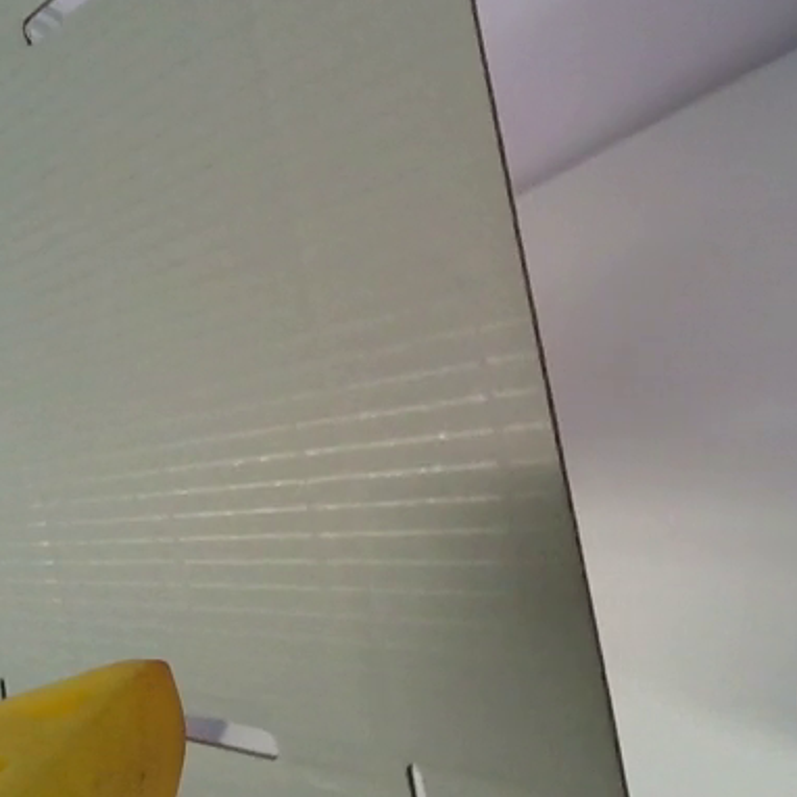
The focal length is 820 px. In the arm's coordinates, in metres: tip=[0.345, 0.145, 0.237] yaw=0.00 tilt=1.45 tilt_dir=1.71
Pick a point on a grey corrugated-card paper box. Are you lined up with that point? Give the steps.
Grey corrugated-card paper box: pixel (167, 370)
Where the gripper would land, going straight down: (623, 749)
Error right in the picture ≈ -0.042 m
Error up in the picture ≈ 0.069 m
Picture right, in the arm's axes = (cos(yaw), sin(yaw)) = (cos(0.00), sin(0.00)) = (1.000, 0.000)
Picture up, in the arm's axes = (-sin(yaw), cos(yaw)) = (0.000, 1.000)
Move = error right * picture right + error up * picture up = -0.042 * (1.000, 0.000) + 0.069 * (0.000, 1.000) = (-0.042, 0.069) m
Goal = tip + move = (0.345, 0.145) + (-0.042, 0.069) = (0.303, 0.214) m
Length of the move = sqrt((-0.042)^2 + 0.069^2) = 0.081 m
Lined up (within 0.02 m)? 0.081 >= 0.02, so no
